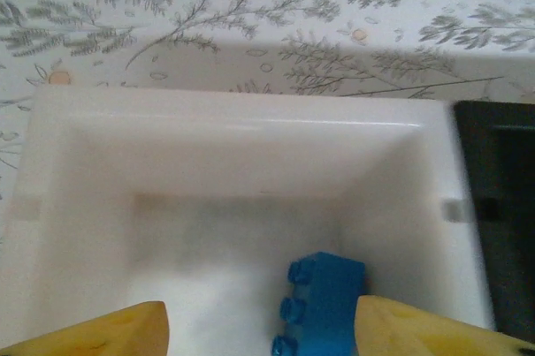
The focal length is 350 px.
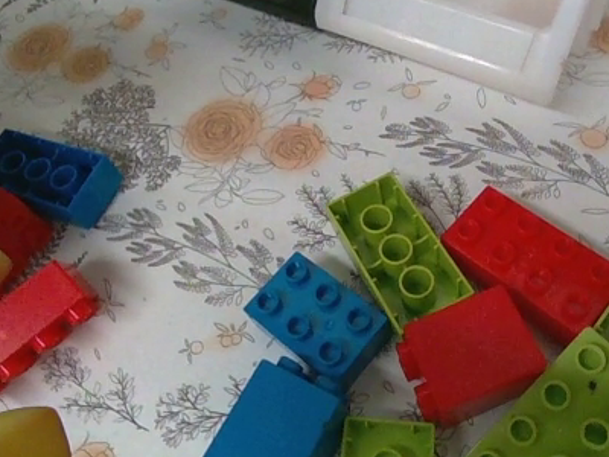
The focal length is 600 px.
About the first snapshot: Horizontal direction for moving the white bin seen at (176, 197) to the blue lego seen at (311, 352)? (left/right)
Right.
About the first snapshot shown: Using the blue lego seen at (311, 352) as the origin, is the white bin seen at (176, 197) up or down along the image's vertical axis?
Up.
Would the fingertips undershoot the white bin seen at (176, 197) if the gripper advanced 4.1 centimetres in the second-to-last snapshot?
Yes.
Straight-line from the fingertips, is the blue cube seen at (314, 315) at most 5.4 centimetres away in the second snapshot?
No.
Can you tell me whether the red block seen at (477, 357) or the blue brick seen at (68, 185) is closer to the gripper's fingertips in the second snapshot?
The red block.
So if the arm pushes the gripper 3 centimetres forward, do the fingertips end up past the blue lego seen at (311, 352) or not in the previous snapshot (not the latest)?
Yes.
